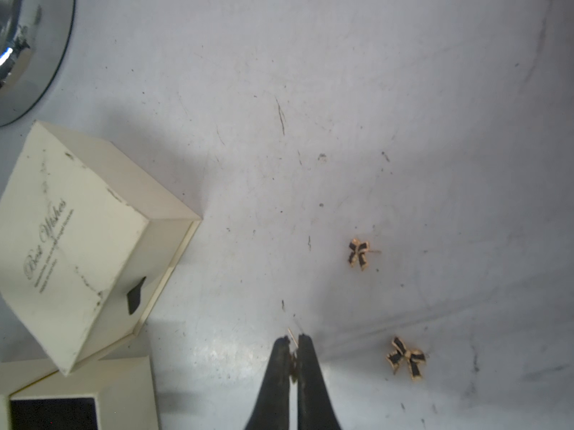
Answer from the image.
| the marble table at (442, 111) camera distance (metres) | 0.104 |
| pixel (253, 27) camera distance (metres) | 0.127 |
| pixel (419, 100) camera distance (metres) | 0.106 |
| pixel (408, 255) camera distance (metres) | 0.106 |
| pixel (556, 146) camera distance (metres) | 0.093 |
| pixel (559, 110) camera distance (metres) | 0.093 |
